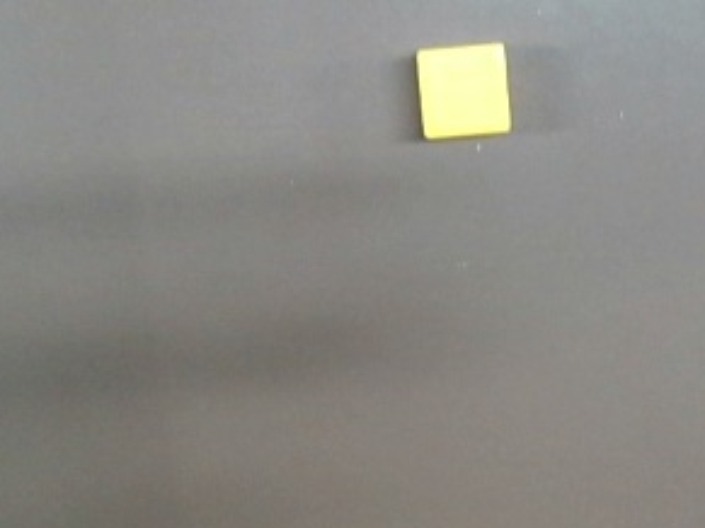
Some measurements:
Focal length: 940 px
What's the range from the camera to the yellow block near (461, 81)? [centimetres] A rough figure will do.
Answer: Around 54 centimetres.
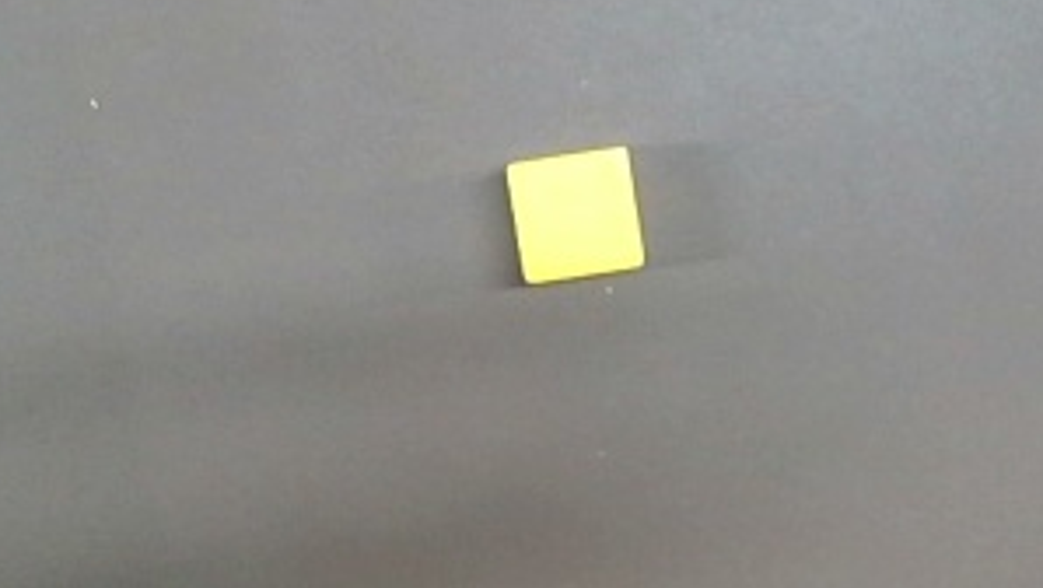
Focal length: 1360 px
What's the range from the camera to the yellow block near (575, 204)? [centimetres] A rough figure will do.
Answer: Around 56 centimetres.
